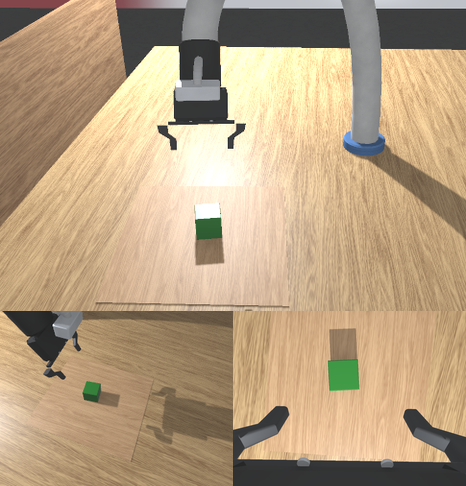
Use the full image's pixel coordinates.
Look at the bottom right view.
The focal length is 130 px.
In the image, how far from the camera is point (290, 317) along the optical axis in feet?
0.767

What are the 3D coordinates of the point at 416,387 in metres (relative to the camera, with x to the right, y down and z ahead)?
(0.121, -0.020, 0.247)

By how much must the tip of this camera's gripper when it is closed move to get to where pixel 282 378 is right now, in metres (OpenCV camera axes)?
(-0.117, -0.045, 0.138)

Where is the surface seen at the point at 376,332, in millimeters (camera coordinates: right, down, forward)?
(47, -116, 239)

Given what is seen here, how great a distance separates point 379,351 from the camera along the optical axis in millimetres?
241

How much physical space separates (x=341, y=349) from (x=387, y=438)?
182 millimetres

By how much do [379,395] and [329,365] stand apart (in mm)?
105

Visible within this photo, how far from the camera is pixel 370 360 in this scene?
24.2 cm

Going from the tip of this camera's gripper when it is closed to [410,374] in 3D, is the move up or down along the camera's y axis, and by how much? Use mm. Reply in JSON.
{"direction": "up", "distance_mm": 54}

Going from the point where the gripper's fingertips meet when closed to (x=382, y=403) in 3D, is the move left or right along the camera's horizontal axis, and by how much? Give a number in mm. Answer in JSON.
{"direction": "right", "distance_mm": 62}

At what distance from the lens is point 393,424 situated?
0.249m

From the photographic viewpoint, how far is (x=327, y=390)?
242 mm

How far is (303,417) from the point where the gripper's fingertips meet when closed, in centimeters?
16.5

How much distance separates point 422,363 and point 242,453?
36.6 cm

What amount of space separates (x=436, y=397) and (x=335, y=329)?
0.221m

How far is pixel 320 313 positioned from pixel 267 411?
19.6 cm

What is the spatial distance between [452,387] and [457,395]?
0.019m

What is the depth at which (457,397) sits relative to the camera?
0.824ft

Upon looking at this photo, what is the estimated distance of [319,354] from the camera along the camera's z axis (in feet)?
0.783

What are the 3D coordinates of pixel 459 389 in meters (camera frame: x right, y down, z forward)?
(0.204, -0.016, 0.250)

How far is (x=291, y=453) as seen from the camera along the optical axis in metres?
0.248

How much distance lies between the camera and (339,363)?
0.646ft
